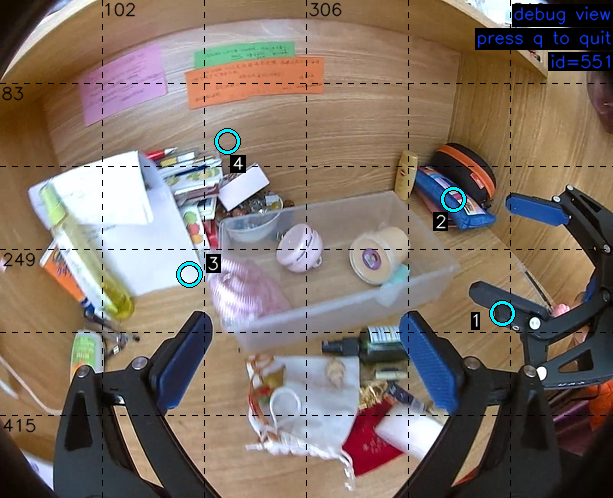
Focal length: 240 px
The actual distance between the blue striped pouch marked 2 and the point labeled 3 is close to 45.0 cm.
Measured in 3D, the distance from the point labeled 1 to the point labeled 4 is 38.4 cm.
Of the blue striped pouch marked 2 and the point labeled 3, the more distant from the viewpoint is the blue striped pouch marked 2.
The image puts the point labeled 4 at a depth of 32.5 cm.
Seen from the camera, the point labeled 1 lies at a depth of 9.3 cm.
